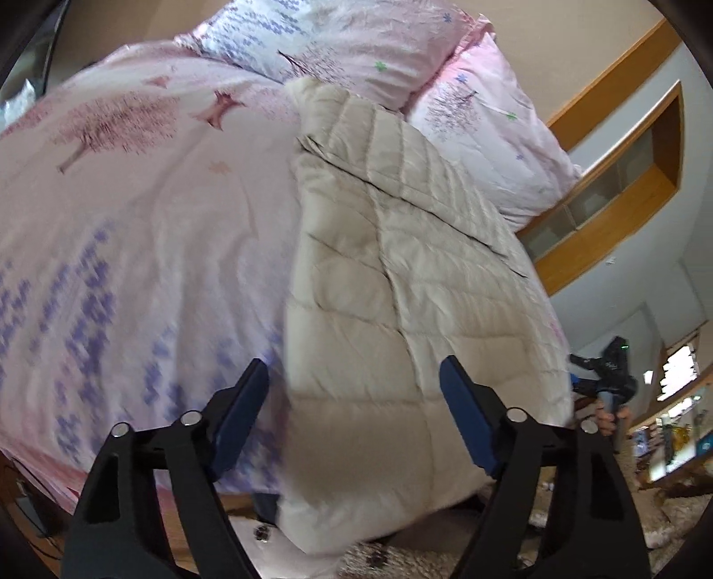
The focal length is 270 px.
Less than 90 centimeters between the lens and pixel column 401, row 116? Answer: Yes
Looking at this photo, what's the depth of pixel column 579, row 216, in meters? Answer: Estimated at 1.291 meters.
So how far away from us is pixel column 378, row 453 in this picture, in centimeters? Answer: Close to 11.2 centimeters.
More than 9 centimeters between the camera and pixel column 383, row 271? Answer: Yes
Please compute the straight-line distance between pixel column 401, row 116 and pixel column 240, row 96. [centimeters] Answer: I get 33.2 centimeters.
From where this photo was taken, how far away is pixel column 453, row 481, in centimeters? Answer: Somewhere near 12.8 centimeters.
